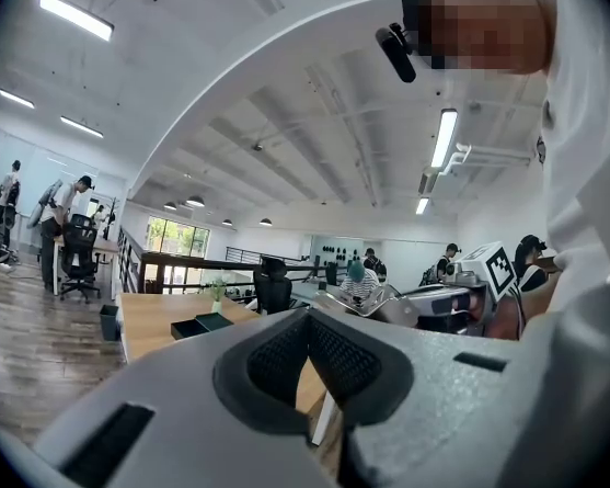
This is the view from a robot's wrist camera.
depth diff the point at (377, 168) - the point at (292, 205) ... -9 feet.
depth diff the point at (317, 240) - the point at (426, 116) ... 15 feet.
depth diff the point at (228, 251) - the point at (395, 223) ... 5 feet.
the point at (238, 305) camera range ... 4 feet.
